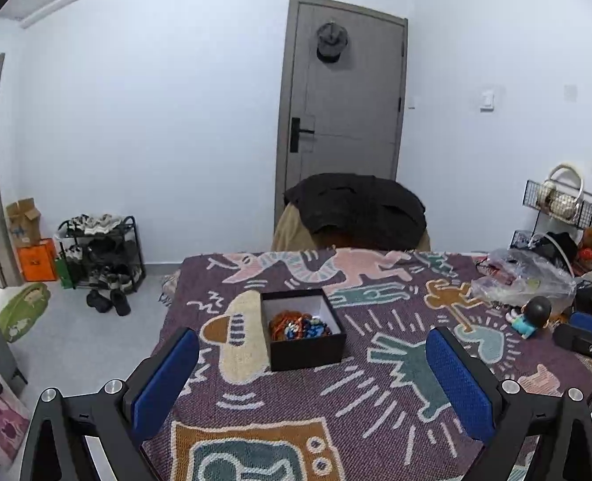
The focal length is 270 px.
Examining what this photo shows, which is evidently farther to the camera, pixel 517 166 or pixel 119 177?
pixel 119 177

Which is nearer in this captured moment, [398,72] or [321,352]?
[321,352]

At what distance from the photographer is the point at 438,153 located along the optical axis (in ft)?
4.580

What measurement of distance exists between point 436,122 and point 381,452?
166.9 centimetres

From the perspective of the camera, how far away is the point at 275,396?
0.998 feet

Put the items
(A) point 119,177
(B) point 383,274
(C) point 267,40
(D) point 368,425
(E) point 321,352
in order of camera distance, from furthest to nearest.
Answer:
1. (A) point 119,177
2. (C) point 267,40
3. (B) point 383,274
4. (E) point 321,352
5. (D) point 368,425

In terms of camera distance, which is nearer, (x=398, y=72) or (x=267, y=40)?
(x=267, y=40)

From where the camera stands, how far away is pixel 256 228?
1922 millimetres

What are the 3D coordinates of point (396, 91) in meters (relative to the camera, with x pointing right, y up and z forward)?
(0.715, 1.093, 1.664)

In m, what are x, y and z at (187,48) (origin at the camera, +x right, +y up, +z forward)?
(-0.720, 1.243, 1.333)

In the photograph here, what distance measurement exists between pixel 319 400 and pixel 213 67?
71.46 inches

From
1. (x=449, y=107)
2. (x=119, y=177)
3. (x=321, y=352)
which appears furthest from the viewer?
(x=119, y=177)

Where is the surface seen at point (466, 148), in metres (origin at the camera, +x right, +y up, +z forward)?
(0.873, 0.488, 1.148)

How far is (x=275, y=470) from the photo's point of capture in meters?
0.205

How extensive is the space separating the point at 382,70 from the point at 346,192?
1355 mm

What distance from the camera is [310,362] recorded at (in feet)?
1.141

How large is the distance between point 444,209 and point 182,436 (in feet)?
5.116

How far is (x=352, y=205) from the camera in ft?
2.810

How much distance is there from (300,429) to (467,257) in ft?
2.224

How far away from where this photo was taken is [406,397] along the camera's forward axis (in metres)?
0.298

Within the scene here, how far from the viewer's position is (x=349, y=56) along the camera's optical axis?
1.520 m

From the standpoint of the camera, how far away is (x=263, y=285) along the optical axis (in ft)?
1.800

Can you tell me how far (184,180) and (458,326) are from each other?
1.731m
